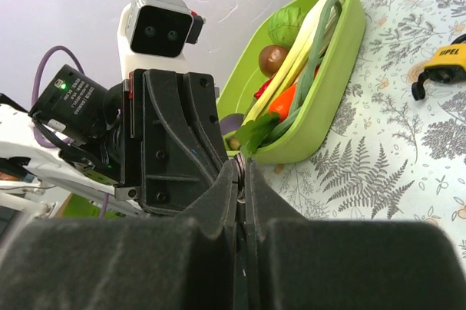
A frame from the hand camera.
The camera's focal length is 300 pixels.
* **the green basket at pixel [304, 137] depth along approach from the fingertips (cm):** 18
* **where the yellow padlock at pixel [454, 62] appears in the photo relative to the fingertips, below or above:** above
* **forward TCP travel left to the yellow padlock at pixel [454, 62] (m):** 0.18
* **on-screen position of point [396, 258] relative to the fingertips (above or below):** below
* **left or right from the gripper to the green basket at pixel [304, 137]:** right
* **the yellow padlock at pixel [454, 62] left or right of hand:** right
